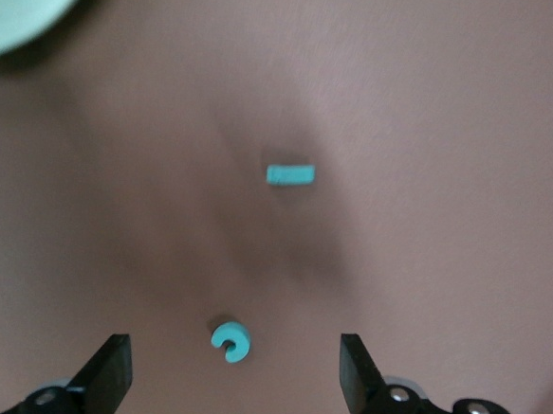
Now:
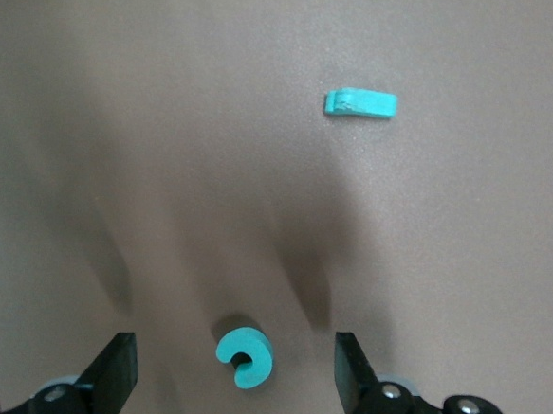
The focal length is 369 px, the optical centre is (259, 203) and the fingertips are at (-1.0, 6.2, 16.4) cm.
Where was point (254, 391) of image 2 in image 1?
[238, 363]
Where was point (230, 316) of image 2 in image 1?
[218, 316]
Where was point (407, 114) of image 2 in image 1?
[323, 176]
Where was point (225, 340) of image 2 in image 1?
[217, 332]
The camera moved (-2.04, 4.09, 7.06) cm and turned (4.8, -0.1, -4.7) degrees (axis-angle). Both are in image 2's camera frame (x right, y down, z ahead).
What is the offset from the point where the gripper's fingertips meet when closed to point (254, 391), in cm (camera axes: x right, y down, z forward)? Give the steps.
Match in image 1: (238, 363)
Lens distortion: small
Corrected for the turn = (238, 363) rotated by (-4.8, 0.1, 4.7) degrees = (223, 399)
Shift in x = 223 - 254 = -31 px
Pixels from centre = 223 - 259 = -36 px
Depth = (focal length * move right - pixels from centre * move ahead) / shift = (369 * (-2.04) - (-36) * 7.06) / (-31) = (-752.76 - (-254.16)) / (-31) = -498.6 / (-31) = 16.1 cm
Right of the camera = (x - centre x) * depth / focal length = (254 - 259) * 16.1 / 369 = -0.2 cm
Down from the camera = (y - centre y) * depth / focal length = (391 - 203) * 16.1 / 369 = 8.2 cm
From the fingertips = (right, down, depth) - fingertips = (-0.2, 8.2, 16.1) - (-1.0, 6.2, 16.4) = (0.8, 2.0, -0.3) cm
Between the fingers? no
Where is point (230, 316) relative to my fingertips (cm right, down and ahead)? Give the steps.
Match in image 1: (218, 316)
Lens distortion: small
Corrected for the turn = (218, 316) rotated by (-4.8, 0.1, 4.7) degrees = (207, 347)
Shift in y = 347 - 316 = 31 px
Pixels from centre = 347 - 203 = 144 px
Depth = (focal length * move down - pixels from centre * move ahead) / shift = (369 * 4.09 - 144 * 7.06) / 31 = (1509.21 - 1016.64) / 31 = 492.57 / 31 = 15.9 cm
Right of the camera = (x - centre x) * depth / focal length = (230 - 259) * 15.9 / 369 = -1.2 cm
Down from the camera = (y - centre y) * depth / focal length = (316 - 203) * 15.9 / 369 = 4.9 cm
From the fingertips = (right, down, depth) - fingertips = (-1.2, 4.9, 15.9) - (-1.0, 6.2, 16.4) = (-0.2, -1.3, -0.5) cm
Between the fingers? maybe
